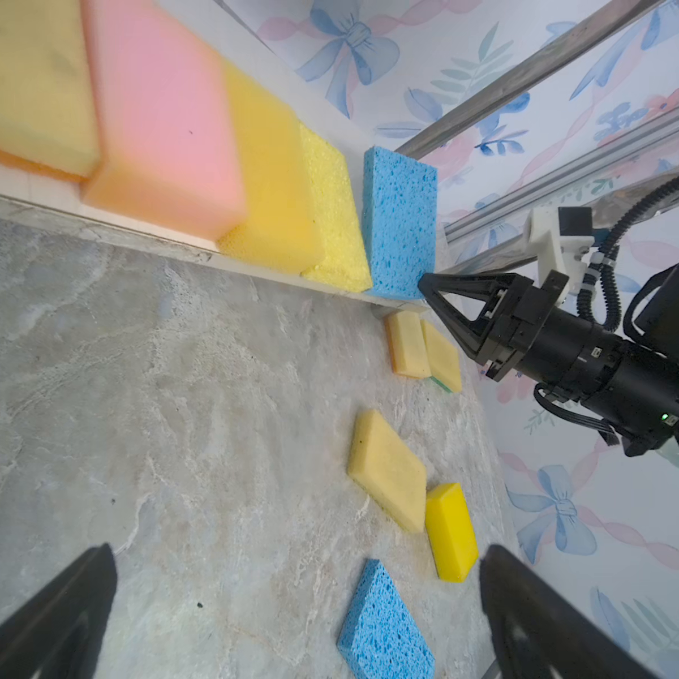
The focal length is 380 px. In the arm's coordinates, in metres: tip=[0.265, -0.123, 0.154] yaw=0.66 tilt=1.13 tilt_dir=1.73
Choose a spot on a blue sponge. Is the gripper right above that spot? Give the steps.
Blue sponge: at (382, 644)
Going straight down, the gripper lands at: (76, 559)
Gap right in the picture ~ 0.245 m
Gap up in the picture ~ -0.064 m
Picture right, in the arm's axes = (cos(yaw), sin(yaw)) = (cos(0.66), sin(0.66)) = (0.790, 0.613)
Picture up, in the arm's axes = (-sin(yaw), cos(yaw)) = (-0.613, 0.790)
Move = gap right * picture right + gap up * picture up = 0.245 * (0.790, 0.613) + (-0.064) * (-0.613, 0.790) = (0.233, 0.100) m
New position = tip + move = (0.265, -0.123) + (0.233, 0.100) = (0.498, -0.023) m
Length of the move = sqrt(0.233**2 + 0.100**2) = 0.254 m
Lined up (within 0.02 m)? 0.254 >= 0.02, so no
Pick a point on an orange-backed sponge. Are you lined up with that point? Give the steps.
Orange-backed sponge: at (276, 239)
Going straight down, the gripper lands at: (76, 559)
Gap right in the picture ~ 0.041 m
Gap up in the picture ~ 0.154 m
Picture right, in the arm's axes = (cos(yaw), sin(yaw)) = (cos(0.66), sin(0.66)) = (0.790, 0.613)
Picture up, in the arm's axes = (-sin(yaw), cos(yaw)) = (-0.613, 0.790)
Move = gap right * picture right + gap up * picture up = 0.041 * (0.790, 0.613) + 0.154 * (-0.613, 0.790) = (-0.062, 0.147) m
New position = tip + move = (0.265, -0.123) + (-0.062, 0.147) = (0.203, 0.024) m
Length of the move = sqrt((-0.062)**2 + 0.147**2) = 0.160 m
Lined up (within 0.02 m)? 0.160 >= 0.02, so no
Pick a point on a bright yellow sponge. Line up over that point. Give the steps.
Bright yellow sponge: at (454, 545)
Going straight down, the gripper lands at: (76, 559)
Gap right in the picture ~ 0.383 m
Gap up in the picture ~ 0.004 m
Picture right, in the arm's axes = (cos(yaw), sin(yaw)) = (cos(0.66), sin(0.66)) = (0.790, 0.613)
Picture up, in the arm's axes = (-sin(yaw), cos(yaw)) = (-0.613, 0.790)
Move = gap right * picture right + gap up * picture up = 0.383 * (0.790, 0.613) + 0.004 * (-0.613, 0.790) = (0.300, 0.238) m
New position = tip + move = (0.265, -0.123) + (0.300, 0.238) = (0.565, 0.115) m
Length of the move = sqrt(0.300**2 + 0.238**2) = 0.383 m
Already lined up (within 0.02 m)? 0.383 >= 0.02, so no
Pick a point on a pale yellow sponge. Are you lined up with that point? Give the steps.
Pale yellow sponge: at (386, 468)
Going straight down, the gripper lands at: (76, 559)
Gap right in the picture ~ 0.260 m
Gap up in the picture ~ 0.068 m
Picture right, in the arm's axes = (cos(yaw), sin(yaw)) = (cos(0.66), sin(0.66)) = (0.790, 0.613)
Picture up, in the arm's axes = (-sin(yaw), cos(yaw)) = (-0.613, 0.790)
Move = gap right * picture right + gap up * picture up = 0.260 * (0.790, 0.613) + 0.068 * (-0.613, 0.790) = (0.164, 0.213) m
New position = tip + move = (0.265, -0.123) + (0.164, 0.213) = (0.429, 0.090) m
Length of the move = sqrt(0.164**2 + 0.213**2) = 0.269 m
Lined up (within 0.02 m)? 0.269 >= 0.02, so no
